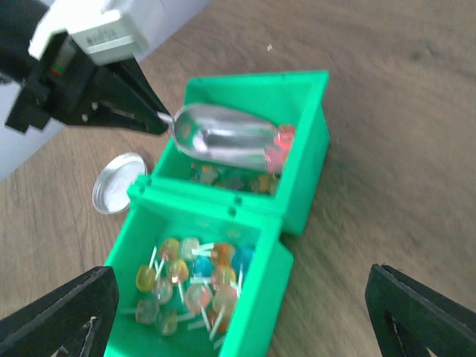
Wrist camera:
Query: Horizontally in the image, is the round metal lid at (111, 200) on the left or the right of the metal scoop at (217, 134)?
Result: left
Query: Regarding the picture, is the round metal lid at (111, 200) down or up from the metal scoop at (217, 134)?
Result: down
